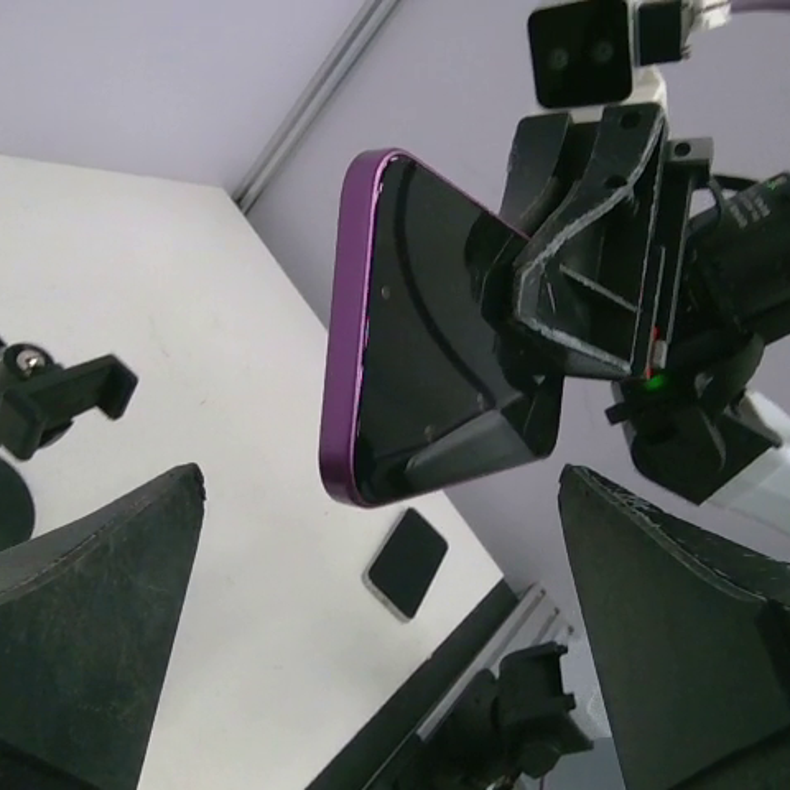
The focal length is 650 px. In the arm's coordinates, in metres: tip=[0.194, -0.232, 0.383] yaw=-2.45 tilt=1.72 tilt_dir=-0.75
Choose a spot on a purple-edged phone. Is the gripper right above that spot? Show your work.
Purple-edged phone: at (433, 407)
Where the gripper would land: (380, 479)
Gap right in the picture: about 0.002 m
Gap up in the picture: about 0.010 m
Picture right, in the arm's axes = (cos(yaw), sin(yaw)) = (cos(-2.45), sin(-2.45)) = (-0.770, -0.638)
Picture up, in the arm's axes = (-sin(yaw), cos(yaw)) = (0.638, -0.770)
Move = gap right * picture right + gap up * picture up = 0.002 * (-0.770, -0.638) + 0.010 * (0.638, -0.770) = (0.005, -0.009) m
Target = tip + move = (0.194, -0.232) + (0.005, -0.009) = (0.199, -0.241) m
Length of the move = sqrt(0.005^2 + (-0.009)^2) = 0.010 m
Lined up (within 0.02 m)? 0.010 < 0.02, so yes
